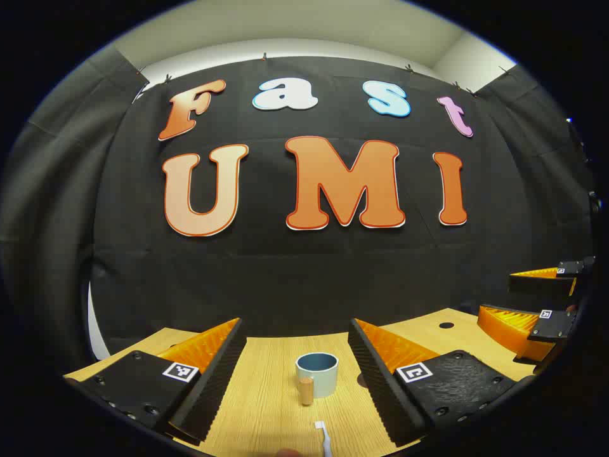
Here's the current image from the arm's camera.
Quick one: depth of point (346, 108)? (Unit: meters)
0.608
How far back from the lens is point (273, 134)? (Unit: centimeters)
58.6
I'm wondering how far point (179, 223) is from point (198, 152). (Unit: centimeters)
27.1
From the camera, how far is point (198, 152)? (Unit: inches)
22.2
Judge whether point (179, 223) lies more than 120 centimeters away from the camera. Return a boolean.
False
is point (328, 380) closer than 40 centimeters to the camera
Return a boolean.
True
